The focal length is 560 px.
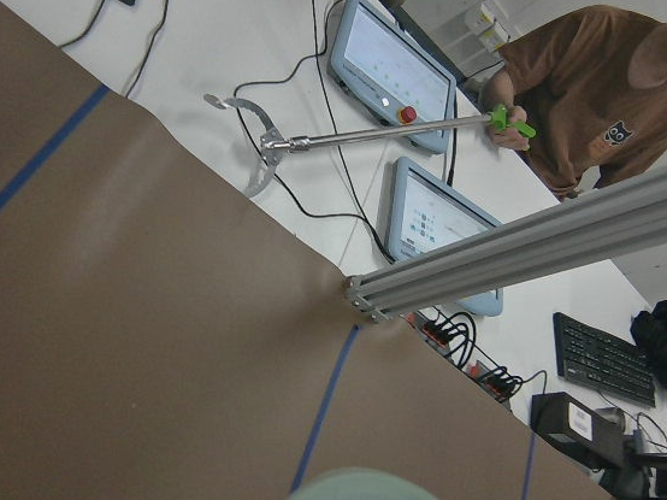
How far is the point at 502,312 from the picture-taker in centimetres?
112.1

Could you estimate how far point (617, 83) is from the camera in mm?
1473

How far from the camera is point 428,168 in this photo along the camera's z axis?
1.093m

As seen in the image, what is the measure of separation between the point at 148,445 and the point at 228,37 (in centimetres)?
61.7

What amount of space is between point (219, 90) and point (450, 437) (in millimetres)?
591

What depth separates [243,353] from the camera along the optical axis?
594mm

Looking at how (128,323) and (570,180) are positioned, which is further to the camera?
(570,180)

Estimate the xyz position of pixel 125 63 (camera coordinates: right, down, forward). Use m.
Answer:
(-0.271, -0.244, 0.727)

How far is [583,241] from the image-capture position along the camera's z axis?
511mm

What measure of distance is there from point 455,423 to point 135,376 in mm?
460

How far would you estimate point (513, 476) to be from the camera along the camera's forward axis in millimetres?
832

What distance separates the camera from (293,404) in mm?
616

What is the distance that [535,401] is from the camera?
1.095 metres

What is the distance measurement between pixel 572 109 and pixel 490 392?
94.2 centimetres

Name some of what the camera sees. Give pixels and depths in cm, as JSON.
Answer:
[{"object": "operator", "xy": [591, 80], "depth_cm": 149.5}]

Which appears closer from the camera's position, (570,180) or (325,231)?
(325,231)

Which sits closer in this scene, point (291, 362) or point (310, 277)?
point (291, 362)

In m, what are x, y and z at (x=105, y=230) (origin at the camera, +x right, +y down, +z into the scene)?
(-0.220, -0.019, 0.534)
